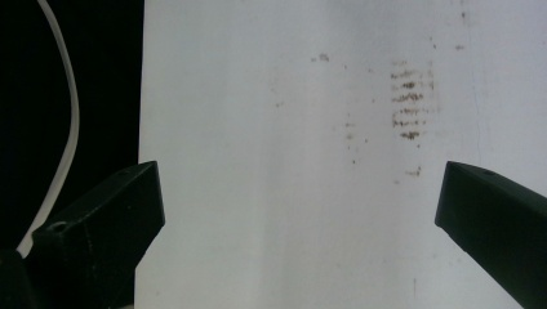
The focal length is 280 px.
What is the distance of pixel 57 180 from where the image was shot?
0.303m

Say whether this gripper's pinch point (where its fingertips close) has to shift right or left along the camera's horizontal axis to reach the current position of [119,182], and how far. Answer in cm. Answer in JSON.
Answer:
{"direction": "left", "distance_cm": 5.1}

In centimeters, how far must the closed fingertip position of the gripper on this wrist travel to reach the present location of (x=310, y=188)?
13.3

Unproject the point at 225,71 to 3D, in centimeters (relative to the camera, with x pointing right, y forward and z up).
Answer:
(-4.2, 24.8, 7.3)

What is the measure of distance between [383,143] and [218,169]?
0.478ft

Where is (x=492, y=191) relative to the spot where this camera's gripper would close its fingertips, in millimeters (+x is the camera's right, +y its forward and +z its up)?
(50, -38, -3)

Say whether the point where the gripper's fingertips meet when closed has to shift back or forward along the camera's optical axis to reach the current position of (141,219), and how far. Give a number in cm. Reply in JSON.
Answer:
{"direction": "back", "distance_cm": 3.2}

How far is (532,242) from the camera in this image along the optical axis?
2.54 inches

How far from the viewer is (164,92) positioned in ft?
0.807

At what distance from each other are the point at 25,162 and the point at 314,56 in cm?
31.1

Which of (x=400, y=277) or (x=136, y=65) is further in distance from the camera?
(x=136, y=65)

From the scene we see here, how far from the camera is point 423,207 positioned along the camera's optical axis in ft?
0.794

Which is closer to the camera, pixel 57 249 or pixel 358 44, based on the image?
pixel 57 249

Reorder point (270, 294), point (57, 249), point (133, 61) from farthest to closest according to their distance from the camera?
point (133, 61) → point (270, 294) → point (57, 249)

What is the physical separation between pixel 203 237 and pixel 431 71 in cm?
25.0

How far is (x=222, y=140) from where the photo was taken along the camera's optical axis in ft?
0.799

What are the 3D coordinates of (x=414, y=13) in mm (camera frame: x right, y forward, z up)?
(130, 256, 130)

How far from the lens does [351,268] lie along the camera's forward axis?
0.778ft

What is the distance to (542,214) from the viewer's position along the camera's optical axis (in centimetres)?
6.2

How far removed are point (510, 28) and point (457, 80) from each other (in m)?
0.071

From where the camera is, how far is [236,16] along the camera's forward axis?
252 mm

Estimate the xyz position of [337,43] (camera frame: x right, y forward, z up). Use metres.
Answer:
(0.058, 0.252, 0.100)

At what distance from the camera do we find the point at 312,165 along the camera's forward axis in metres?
0.243

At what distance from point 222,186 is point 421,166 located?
174 millimetres

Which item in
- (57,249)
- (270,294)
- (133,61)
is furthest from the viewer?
(133,61)

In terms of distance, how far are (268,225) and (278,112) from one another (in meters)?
0.098
